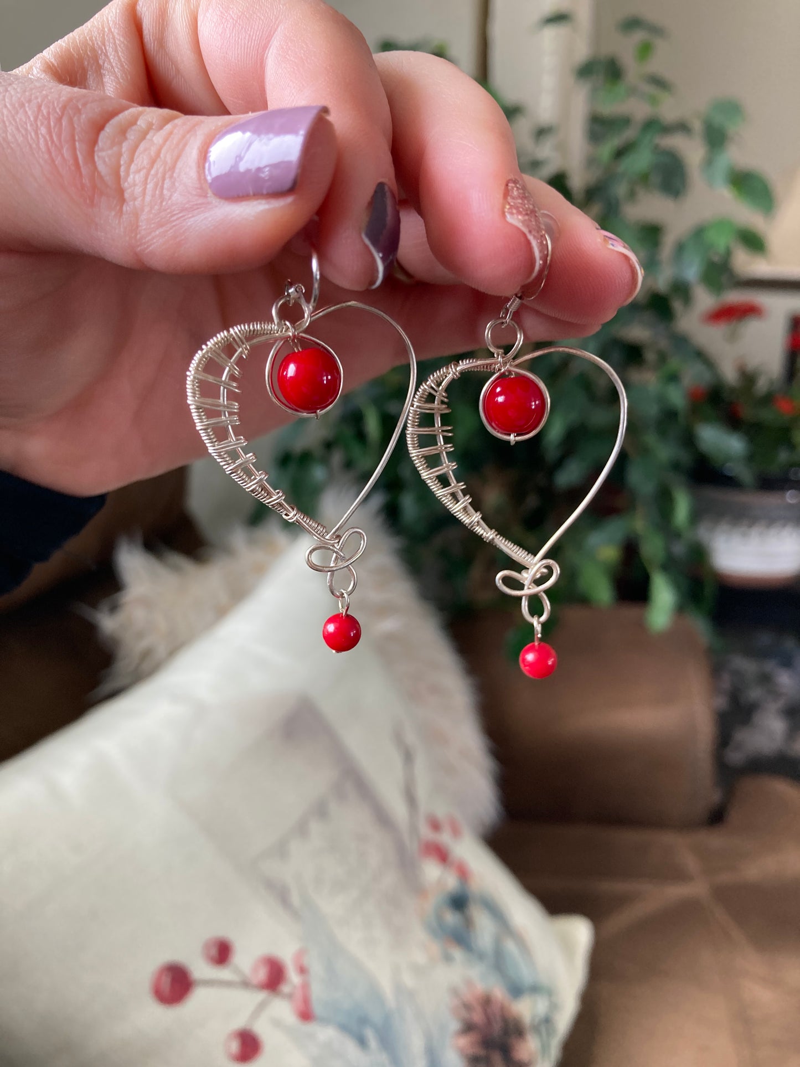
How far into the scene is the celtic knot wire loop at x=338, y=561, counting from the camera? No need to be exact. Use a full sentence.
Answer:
The distance from the camera to the celtic knot wire loop at x=338, y=561 is 7 inches.
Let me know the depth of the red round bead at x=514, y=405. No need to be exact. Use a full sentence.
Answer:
The estimated depth of the red round bead at x=514, y=405 from the camera is 7 inches.
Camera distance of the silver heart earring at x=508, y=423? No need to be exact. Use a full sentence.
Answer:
Seen from the camera, the silver heart earring at x=508, y=423 lies at a depth of 7 inches.
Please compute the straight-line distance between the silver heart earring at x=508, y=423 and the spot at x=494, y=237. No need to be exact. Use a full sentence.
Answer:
The silver heart earring at x=508, y=423 and the spot at x=494, y=237 are 1 inch apart.
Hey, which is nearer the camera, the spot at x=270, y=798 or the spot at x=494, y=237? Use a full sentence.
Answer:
Between the spot at x=270, y=798 and the spot at x=494, y=237, the one closer to the camera is the spot at x=494, y=237.
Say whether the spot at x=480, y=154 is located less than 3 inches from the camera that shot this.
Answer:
No
